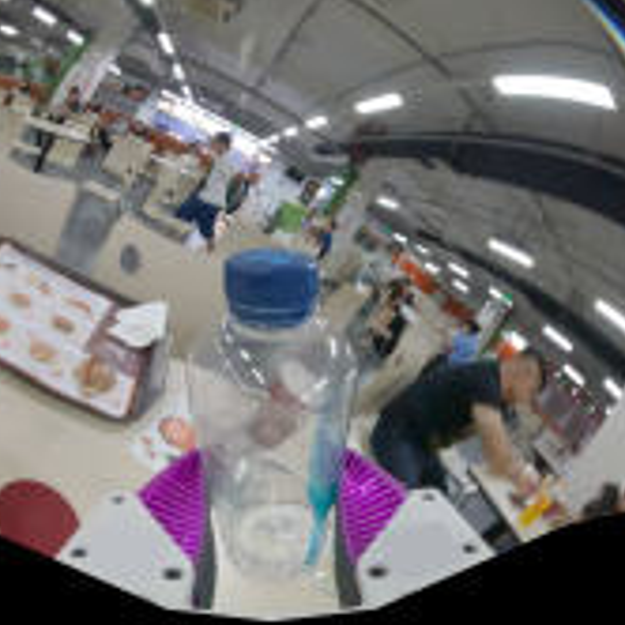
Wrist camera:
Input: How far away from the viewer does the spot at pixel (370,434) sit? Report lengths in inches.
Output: The spot at pixel (370,434) sits about 52.8 inches away.
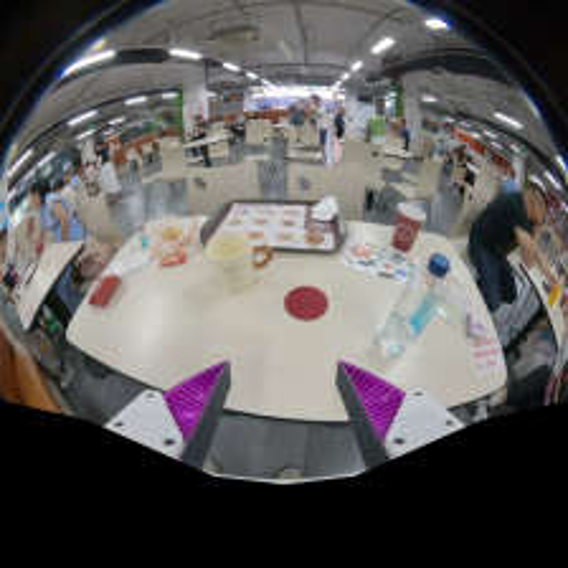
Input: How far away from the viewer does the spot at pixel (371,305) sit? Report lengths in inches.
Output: The spot at pixel (371,305) sits about 17.6 inches away.
